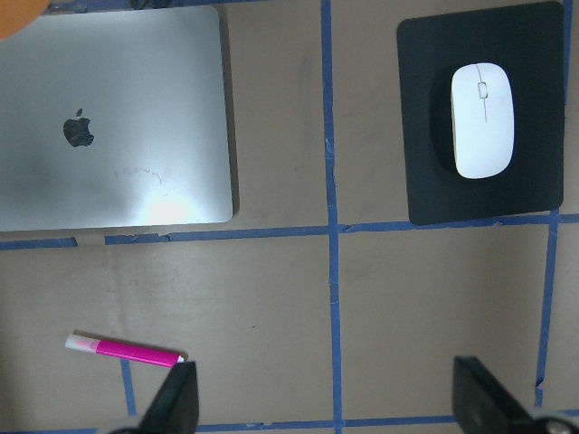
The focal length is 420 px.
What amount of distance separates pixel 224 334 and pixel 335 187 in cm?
20.7

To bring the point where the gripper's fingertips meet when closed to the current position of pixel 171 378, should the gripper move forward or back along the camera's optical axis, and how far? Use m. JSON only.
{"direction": "back", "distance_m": 0.028}

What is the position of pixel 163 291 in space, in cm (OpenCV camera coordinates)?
(-14.1, 8.1, 46.6)

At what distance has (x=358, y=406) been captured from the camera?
0.49m

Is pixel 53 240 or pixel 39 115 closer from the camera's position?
pixel 39 115

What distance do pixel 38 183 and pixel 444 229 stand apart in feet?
1.41

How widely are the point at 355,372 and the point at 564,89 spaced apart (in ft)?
1.23

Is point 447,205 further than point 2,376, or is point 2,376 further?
point 2,376

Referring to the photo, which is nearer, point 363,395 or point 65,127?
point 65,127

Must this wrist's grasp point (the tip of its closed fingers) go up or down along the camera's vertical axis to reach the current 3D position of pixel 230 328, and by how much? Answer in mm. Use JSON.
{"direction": "down", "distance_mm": 67}

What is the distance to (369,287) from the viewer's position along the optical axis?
0.47 metres

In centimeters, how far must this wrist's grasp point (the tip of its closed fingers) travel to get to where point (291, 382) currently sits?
35.4

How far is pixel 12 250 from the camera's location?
0.46 m

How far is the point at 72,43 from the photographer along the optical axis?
41.0 centimetres

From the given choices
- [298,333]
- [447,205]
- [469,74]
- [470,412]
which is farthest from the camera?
[298,333]

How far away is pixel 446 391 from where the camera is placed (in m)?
0.49

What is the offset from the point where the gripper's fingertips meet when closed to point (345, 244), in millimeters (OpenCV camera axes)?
(47, -29, 295)

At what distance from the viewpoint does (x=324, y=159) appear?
437 millimetres

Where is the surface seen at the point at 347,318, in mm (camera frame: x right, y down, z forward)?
(64, 113, 472)

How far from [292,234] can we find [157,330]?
0.19m

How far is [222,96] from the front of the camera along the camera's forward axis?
1.375ft

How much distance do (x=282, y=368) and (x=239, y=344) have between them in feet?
0.19

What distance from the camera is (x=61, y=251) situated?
17.95 inches

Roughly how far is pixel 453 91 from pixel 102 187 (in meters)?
0.37

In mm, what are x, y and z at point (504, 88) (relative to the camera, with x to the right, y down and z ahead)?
(206, -126, 404)

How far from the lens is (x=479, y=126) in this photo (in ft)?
1.33

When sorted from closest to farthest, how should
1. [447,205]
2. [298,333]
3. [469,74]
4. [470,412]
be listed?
[470,412] → [469,74] → [447,205] → [298,333]
